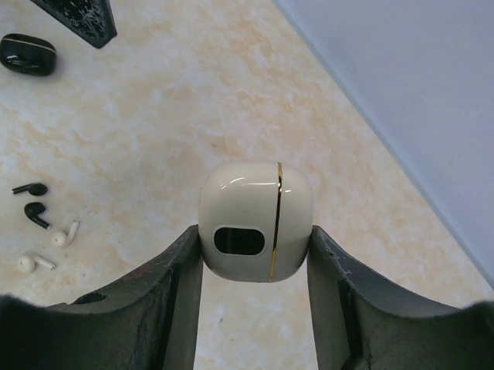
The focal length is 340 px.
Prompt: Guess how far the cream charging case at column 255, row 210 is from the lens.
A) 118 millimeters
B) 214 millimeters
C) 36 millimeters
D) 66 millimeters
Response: A

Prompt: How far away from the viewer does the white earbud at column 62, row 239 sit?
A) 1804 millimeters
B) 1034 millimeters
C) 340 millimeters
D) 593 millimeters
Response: C

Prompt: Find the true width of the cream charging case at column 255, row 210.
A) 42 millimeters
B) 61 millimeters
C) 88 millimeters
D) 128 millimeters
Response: A

